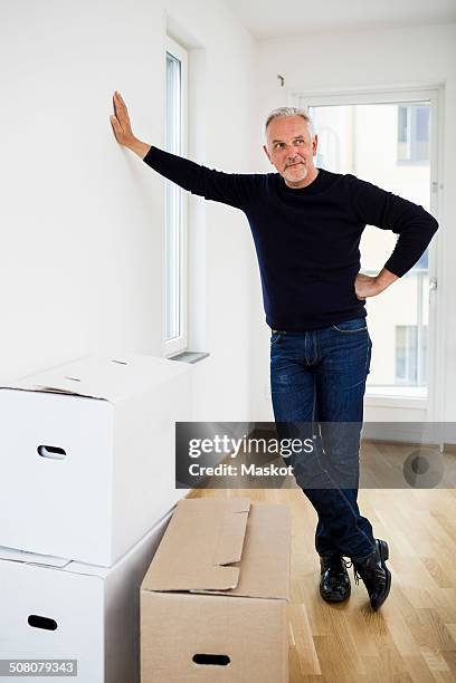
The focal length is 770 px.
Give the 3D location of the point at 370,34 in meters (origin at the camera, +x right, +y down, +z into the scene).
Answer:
(0.84, -1.81, 4.53)

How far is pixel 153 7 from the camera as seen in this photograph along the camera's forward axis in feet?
9.46

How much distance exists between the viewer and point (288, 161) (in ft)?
7.93

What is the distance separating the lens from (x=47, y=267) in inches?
82.7

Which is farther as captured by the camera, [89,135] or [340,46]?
[340,46]

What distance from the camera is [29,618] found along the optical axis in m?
1.70

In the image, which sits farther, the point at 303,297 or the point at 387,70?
the point at 387,70

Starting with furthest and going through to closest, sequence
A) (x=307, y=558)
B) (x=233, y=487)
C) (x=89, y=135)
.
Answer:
(x=233, y=487) → (x=307, y=558) → (x=89, y=135)

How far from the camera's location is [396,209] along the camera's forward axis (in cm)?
244

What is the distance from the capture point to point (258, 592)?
1688 millimetres

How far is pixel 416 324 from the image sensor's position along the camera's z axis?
479 cm

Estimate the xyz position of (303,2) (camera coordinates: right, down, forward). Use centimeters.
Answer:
(40, -178, 404)

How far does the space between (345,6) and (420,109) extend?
0.86m

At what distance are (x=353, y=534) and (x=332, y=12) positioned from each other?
298 centimetres

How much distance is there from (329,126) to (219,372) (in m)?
1.81

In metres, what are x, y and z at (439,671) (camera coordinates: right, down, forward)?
(0.57, 0.89, 2.08)

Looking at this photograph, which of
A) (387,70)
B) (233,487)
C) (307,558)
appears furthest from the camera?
(387,70)

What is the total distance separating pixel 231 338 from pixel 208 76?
1406 mm

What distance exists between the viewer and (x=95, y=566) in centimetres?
169

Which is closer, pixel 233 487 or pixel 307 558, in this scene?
pixel 307 558

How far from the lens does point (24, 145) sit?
6.42 ft

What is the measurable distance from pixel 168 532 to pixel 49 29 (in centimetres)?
137

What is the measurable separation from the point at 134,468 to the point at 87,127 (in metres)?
1.08
